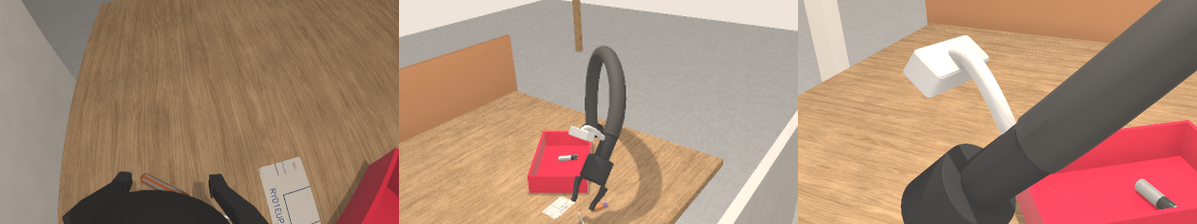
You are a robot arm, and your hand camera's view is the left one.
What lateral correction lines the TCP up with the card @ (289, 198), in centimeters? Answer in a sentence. The left-right offset of the card @ (289, 198) with respect to the end effector is 12.5 cm to the right.
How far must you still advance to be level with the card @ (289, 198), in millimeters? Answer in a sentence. The approach-axis offset between the TCP and the card @ (289, 198) is 35 mm.
